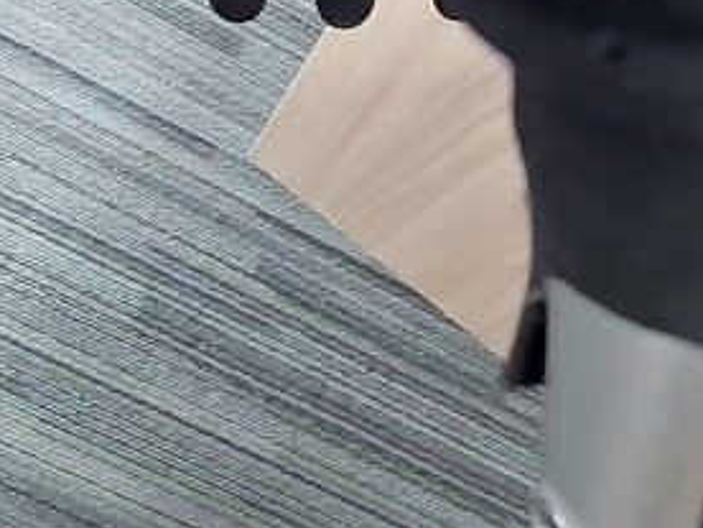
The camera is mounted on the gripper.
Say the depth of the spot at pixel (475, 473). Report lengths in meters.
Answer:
0.69 m
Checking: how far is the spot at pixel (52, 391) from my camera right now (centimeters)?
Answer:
57 cm
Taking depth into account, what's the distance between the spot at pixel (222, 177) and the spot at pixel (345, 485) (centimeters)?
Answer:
28 cm
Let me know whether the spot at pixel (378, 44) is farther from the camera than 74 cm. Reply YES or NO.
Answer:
NO
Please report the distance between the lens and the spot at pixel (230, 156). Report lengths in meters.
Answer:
0.70 m
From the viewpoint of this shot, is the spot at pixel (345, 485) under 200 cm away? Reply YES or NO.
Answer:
YES
